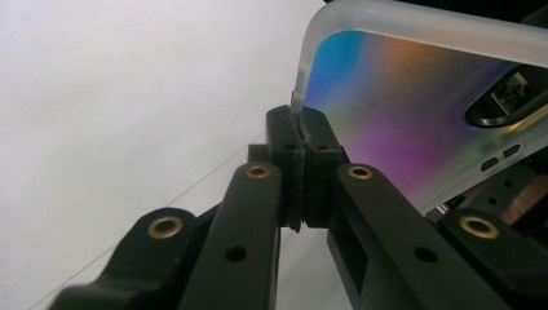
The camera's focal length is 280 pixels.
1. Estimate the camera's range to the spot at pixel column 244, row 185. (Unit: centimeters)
7.4 cm
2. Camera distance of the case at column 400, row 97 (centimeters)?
12.4 cm
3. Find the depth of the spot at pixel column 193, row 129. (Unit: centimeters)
27.1 cm
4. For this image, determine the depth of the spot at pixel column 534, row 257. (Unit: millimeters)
54 mm
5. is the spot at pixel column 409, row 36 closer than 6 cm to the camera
no
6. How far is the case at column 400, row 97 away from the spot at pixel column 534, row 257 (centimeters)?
8.4 cm
